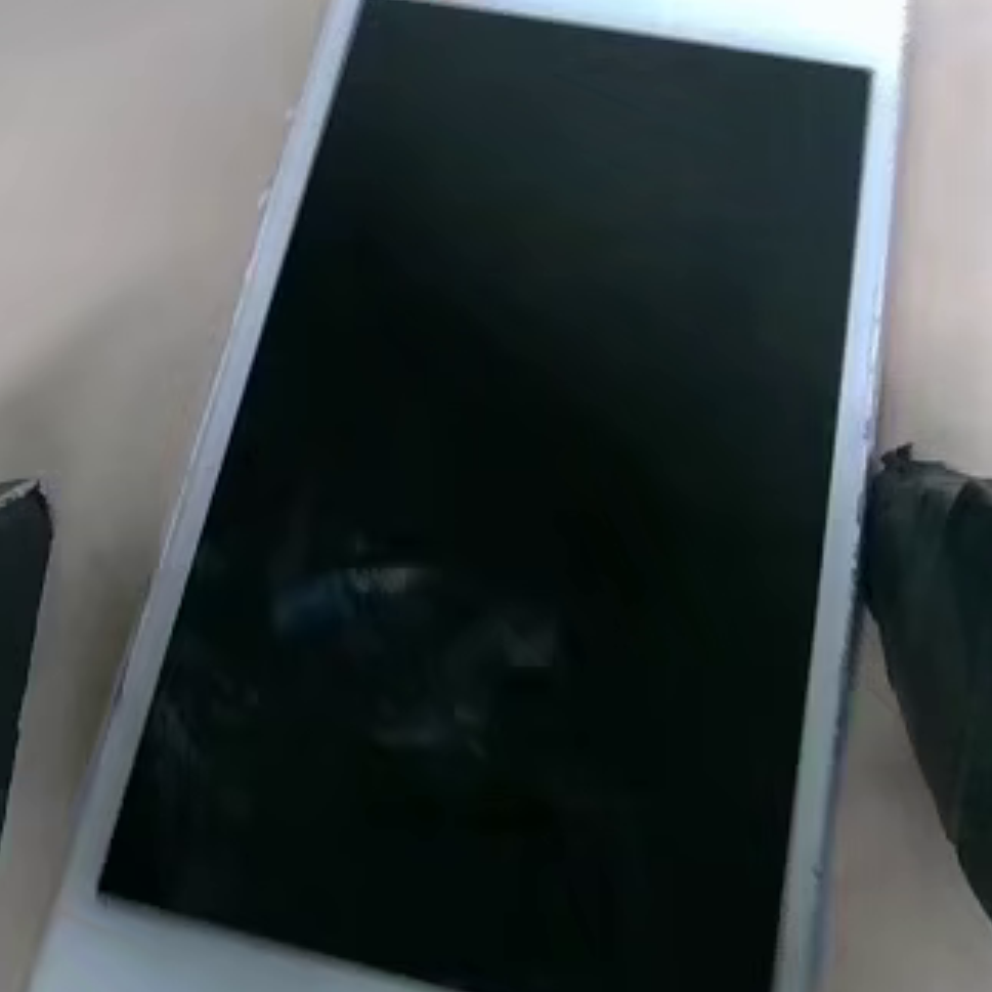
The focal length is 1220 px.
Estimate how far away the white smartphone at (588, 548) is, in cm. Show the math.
True span ≈ 5.2 cm
Opposite edges: (179, 504), (854, 578)
Apparent span = √((854 − 179)² + (578 − 504)²) = 679 px
Distance = focal length × true span ÷ apparent span = 1220 × 5.2 ÷ 679 = 9.3 cm
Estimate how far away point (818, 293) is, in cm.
10.0
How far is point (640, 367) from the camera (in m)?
0.099
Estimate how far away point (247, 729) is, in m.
0.090
